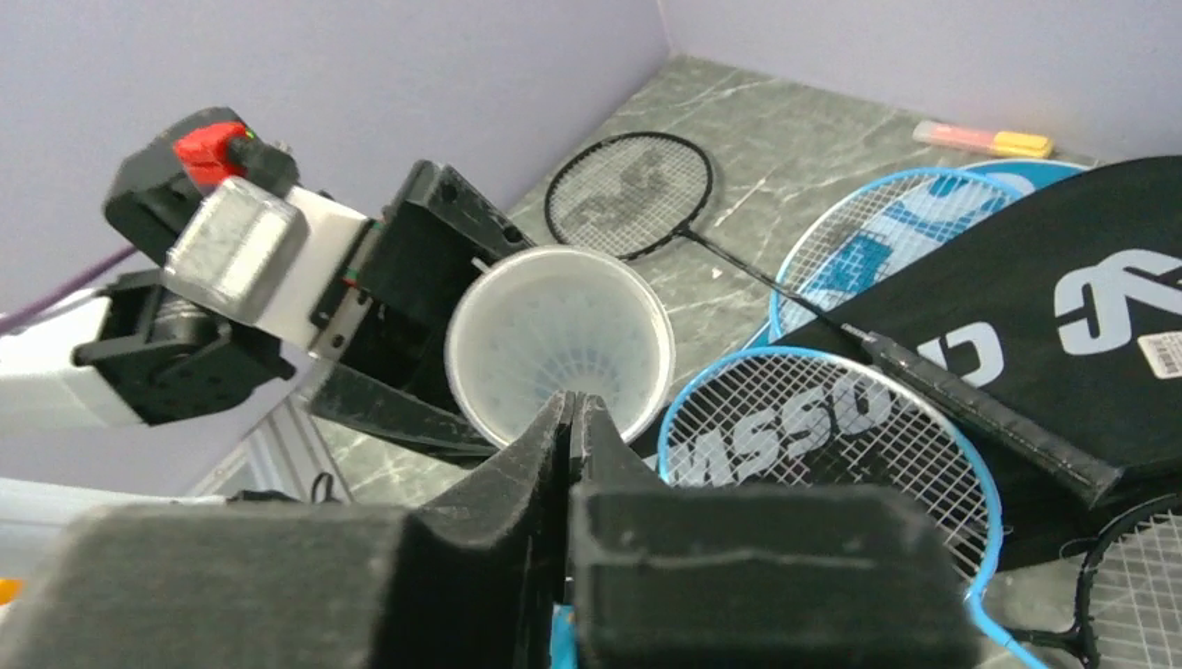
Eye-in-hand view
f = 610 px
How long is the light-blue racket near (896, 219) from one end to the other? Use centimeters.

~19.7 centimeters

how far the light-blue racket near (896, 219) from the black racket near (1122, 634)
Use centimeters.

~34.5 centimeters

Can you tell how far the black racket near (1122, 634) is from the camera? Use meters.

~0.349 meters

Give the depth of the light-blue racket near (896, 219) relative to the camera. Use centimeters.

~54.9 centimeters

